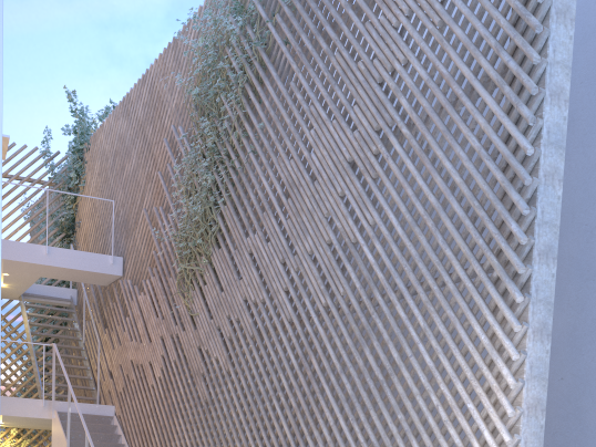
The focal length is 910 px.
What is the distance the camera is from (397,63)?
4.96 meters

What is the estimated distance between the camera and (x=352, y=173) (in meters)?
5.18

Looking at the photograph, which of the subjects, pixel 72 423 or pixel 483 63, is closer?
pixel 483 63

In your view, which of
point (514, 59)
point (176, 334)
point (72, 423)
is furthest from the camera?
point (72, 423)

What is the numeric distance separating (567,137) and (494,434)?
7.07ft

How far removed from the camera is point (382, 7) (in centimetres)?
518

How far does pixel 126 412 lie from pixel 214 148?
267 cm

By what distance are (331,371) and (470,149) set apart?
1.35 metres

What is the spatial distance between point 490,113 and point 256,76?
2548mm

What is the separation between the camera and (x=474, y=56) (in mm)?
4386

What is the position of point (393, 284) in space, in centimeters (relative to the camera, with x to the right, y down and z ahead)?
(47, 28, 473)

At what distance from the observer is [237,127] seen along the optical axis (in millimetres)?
6646

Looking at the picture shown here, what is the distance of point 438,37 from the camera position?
467 centimetres

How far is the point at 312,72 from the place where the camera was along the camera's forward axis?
19.0 ft

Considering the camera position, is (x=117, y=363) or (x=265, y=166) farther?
(x=117, y=363)

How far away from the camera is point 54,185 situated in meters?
10.8

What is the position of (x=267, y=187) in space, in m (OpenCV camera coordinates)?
(-0.18, -0.19, 6.12)

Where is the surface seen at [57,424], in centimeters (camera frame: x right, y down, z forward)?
(-213, 167, 811)

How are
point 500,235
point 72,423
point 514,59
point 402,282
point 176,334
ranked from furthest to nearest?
point 72,423
point 176,334
point 402,282
point 514,59
point 500,235

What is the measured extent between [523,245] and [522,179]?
0.24 meters

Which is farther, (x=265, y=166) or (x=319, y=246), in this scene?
(x=265, y=166)

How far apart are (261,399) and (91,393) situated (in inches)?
155

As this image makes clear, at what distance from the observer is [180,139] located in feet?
25.4
